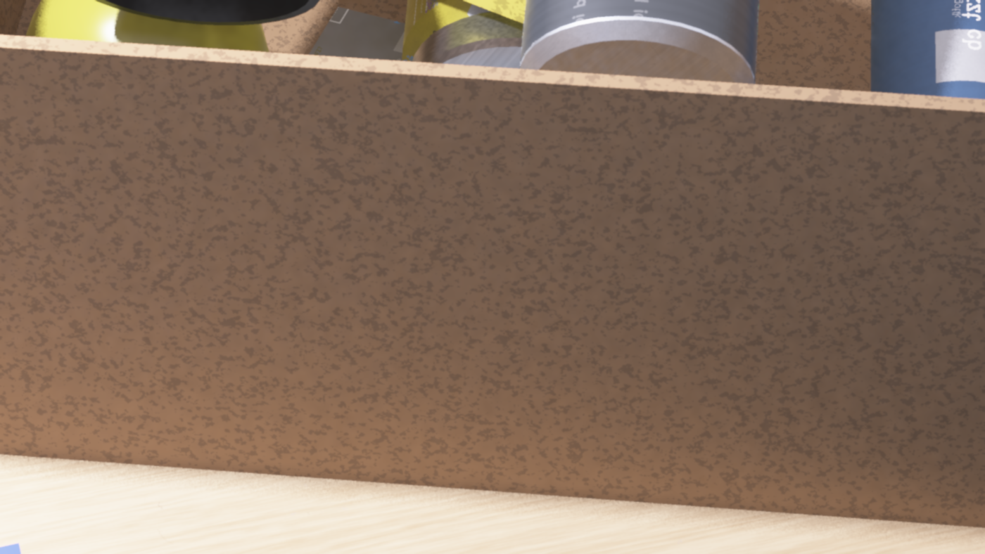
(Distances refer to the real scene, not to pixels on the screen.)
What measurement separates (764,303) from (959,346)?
0.187 feet

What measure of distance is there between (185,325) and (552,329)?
4.21 inches

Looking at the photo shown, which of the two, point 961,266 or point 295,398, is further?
point 295,398

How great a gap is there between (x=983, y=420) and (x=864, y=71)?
0.20 metres

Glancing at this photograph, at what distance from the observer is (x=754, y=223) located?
76.2 cm

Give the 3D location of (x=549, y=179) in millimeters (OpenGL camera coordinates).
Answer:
(15, 26, -757)

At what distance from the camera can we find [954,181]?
2.439 ft

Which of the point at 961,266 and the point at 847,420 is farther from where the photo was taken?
the point at 847,420

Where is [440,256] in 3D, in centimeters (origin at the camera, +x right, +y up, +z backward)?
(-1.5, 0.6, -78.2)

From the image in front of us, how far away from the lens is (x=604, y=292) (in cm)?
78.7

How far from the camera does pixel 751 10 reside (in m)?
0.78

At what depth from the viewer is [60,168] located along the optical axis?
2.529 ft

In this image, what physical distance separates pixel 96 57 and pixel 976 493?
0.962ft

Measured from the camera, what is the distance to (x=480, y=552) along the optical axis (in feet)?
2.75

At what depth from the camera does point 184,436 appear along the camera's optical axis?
33.47 inches

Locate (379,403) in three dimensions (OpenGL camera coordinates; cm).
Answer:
(-3.3, -3.8, -83.1)

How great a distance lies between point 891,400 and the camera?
0.81m

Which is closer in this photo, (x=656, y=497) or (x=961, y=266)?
(x=961, y=266)

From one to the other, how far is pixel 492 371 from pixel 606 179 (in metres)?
0.09

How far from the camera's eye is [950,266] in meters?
0.77

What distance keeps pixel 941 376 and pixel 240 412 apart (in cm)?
20.7
